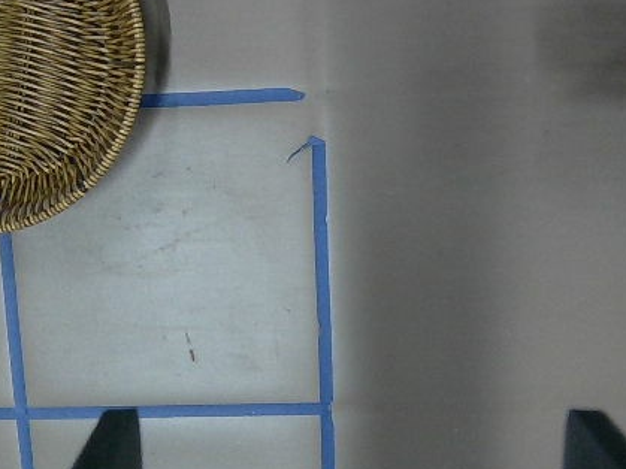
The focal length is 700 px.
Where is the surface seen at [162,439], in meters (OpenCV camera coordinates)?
(-0.117, 0.159, 0.544)

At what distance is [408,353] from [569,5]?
0.270m

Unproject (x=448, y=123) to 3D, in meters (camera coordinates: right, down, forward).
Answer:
(0.095, -0.078, 0.489)

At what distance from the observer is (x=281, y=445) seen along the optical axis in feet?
1.781

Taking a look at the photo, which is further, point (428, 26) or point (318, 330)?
point (318, 330)

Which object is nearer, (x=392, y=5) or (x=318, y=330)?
(x=392, y=5)

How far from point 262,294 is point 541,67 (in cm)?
25.4

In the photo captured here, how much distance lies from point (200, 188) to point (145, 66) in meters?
0.095

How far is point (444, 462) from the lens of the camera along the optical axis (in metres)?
0.543

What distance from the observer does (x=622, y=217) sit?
501 millimetres

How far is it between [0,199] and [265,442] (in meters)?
0.267

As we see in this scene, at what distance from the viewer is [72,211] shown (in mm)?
508

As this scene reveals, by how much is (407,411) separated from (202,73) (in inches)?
11.48

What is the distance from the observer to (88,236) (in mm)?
512

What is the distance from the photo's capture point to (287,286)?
0.517 meters

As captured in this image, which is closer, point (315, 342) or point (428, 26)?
point (428, 26)

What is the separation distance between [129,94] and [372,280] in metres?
0.216

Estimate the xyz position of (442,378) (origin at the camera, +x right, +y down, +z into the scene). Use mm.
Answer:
(96, 107, 529)

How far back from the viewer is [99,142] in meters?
0.475

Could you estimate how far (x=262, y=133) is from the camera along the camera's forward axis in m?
0.493

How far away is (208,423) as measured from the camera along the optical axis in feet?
1.773
